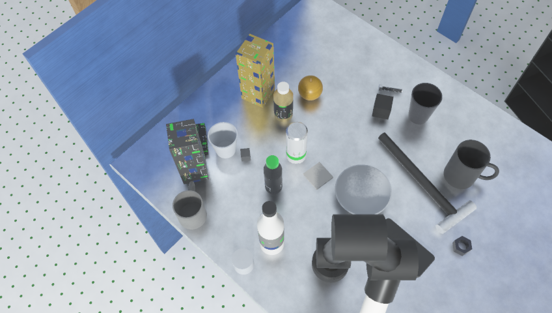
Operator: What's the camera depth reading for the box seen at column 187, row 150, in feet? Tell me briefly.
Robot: Roughly 4.0ft.
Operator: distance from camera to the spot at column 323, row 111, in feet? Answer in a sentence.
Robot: That's 4.8ft.
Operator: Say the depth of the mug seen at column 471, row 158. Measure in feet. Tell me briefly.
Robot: 4.4ft, roughly.
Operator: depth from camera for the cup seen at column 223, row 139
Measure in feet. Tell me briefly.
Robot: 4.6ft.
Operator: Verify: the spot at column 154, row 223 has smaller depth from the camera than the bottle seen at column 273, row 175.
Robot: No.
